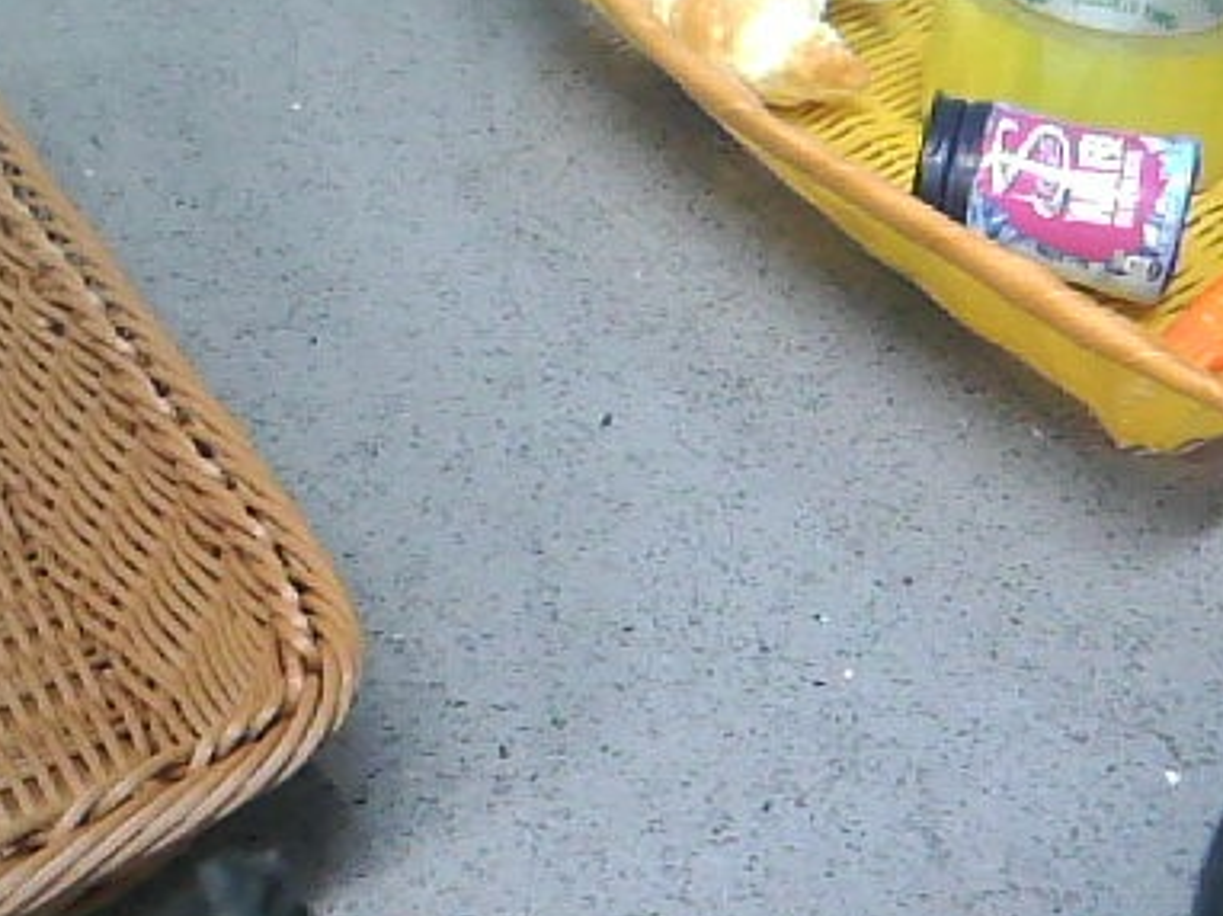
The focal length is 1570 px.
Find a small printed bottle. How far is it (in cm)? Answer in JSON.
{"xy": [1090, 200], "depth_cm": 44.2}
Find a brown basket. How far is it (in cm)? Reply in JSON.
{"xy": [65, 626], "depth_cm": 35.8}
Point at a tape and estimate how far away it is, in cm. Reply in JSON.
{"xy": [1083, 30], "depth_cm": 48.0}
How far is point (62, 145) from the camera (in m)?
0.509
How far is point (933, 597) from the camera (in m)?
0.400
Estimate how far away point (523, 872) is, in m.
0.339
